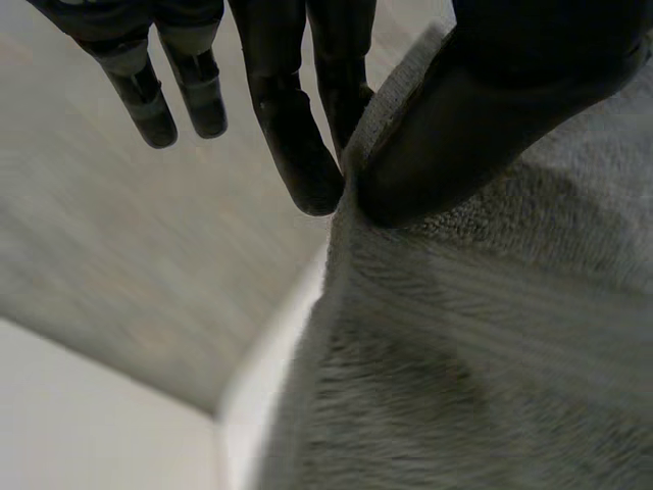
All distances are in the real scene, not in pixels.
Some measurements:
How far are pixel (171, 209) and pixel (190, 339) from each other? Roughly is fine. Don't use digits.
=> One hundred seventy-eight millimetres
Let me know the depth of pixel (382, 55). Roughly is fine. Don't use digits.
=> Five hundred sixty-six millimetres
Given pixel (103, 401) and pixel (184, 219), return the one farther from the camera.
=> Pixel (184, 219)
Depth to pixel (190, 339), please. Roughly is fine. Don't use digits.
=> Five hundred forty-eight millimetres
